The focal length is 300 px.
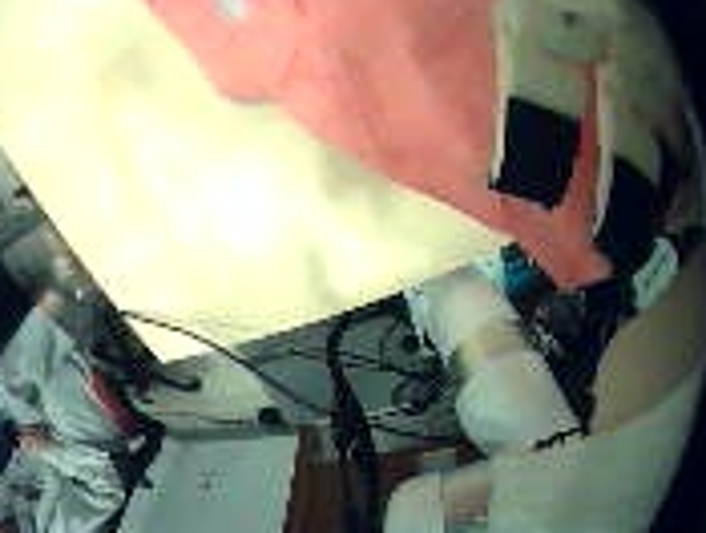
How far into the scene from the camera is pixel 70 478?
0.565 m

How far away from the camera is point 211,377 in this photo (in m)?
1.423

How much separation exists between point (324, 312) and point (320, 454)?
4.899 feet

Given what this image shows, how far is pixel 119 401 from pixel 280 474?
0.940 meters

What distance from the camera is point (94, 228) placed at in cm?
27.2

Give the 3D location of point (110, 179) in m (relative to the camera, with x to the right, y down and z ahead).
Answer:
(-0.252, -0.103, 0.249)

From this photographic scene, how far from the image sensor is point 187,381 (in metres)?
1.429

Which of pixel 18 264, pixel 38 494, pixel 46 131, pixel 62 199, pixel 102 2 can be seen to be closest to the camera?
pixel 102 2

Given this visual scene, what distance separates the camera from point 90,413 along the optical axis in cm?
69.6

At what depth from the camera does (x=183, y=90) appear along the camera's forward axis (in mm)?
228

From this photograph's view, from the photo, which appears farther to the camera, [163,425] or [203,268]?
[163,425]

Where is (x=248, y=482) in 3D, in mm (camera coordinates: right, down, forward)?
(-411, 1141, 1346)

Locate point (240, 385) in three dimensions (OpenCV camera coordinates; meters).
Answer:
(-0.534, 0.634, 1.461)

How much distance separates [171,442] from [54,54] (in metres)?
2.160

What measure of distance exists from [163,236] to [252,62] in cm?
21.3

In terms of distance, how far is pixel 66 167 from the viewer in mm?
228

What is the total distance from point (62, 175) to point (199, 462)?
1839 millimetres

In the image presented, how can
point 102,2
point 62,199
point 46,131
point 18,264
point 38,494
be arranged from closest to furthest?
point 102,2 < point 46,131 < point 62,199 < point 38,494 < point 18,264

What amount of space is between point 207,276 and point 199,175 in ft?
0.406

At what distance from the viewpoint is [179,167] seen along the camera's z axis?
26.2 cm

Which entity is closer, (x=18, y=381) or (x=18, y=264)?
(x=18, y=381)

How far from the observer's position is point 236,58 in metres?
0.193
